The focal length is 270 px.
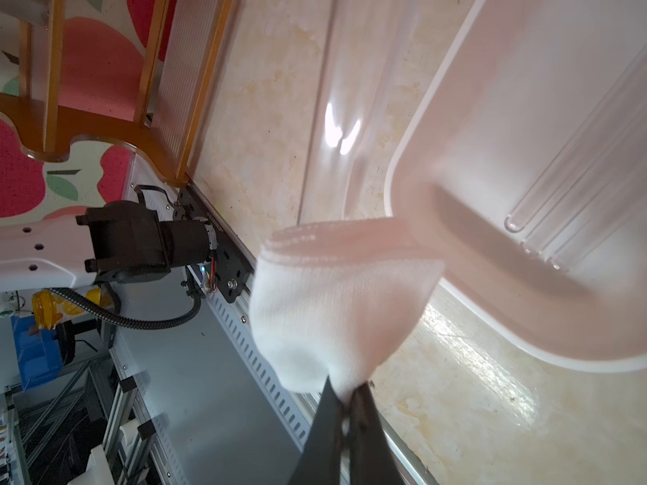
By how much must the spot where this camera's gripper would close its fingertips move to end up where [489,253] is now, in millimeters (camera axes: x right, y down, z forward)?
(121, -40, 105)

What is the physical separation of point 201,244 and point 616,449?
1.477ft

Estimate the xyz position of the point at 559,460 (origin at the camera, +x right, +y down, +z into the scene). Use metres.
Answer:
(0.172, 0.149, 0.190)

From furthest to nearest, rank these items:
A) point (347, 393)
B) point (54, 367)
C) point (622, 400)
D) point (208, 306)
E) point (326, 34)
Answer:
point (54, 367)
point (208, 306)
point (326, 34)
point (622, 400)
point (347, 393)

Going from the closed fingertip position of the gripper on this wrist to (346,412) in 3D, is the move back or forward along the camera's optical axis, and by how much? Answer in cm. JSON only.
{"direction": "back", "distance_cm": 1.7}

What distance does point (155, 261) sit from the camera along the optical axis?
0.34m

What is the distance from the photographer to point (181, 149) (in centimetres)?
43.2

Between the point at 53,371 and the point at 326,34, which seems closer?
the point at 326,34

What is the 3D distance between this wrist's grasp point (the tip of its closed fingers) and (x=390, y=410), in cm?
21.5

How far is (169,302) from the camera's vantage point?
538 millimetres

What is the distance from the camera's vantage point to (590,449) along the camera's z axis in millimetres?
179

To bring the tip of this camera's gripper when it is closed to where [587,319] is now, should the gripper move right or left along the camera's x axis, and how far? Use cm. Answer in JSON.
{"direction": "right", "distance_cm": 16.3}

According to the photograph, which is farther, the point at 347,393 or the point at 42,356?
the point at 42,356

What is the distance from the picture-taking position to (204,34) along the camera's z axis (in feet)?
1.23

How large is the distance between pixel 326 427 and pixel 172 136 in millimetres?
499

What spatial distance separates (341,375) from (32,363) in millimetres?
2118

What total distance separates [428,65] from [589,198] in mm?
151

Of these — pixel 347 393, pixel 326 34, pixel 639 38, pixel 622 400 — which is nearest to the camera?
pixel 347 393

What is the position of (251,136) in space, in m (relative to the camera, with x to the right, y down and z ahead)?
(-0.093, -0.130, 0.362)

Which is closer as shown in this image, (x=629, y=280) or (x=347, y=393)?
(x=347, y=393)

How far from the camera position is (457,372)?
0.23 metres

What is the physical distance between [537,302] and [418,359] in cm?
11.0

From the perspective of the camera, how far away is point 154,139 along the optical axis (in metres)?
0.50

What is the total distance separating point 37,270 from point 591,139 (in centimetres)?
44.9

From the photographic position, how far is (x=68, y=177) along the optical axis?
558 millimetres

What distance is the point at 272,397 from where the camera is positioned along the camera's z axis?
38.1 cm

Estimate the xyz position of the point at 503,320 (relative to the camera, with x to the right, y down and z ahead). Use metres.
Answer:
(0.105, 0.042, 0.152)
